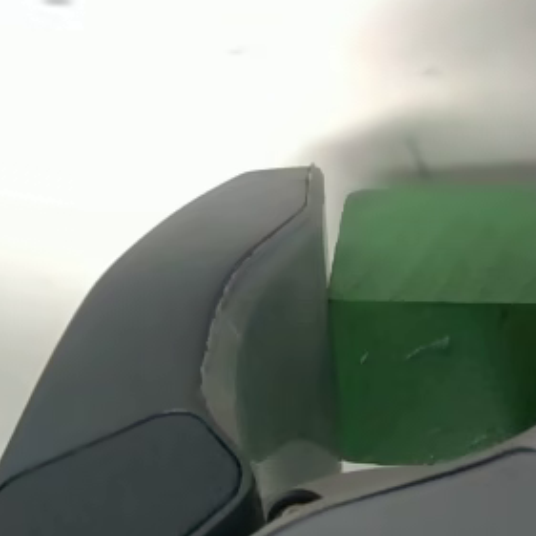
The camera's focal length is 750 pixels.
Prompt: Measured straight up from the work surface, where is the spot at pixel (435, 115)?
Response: 0cm

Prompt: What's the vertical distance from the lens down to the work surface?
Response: 18cm

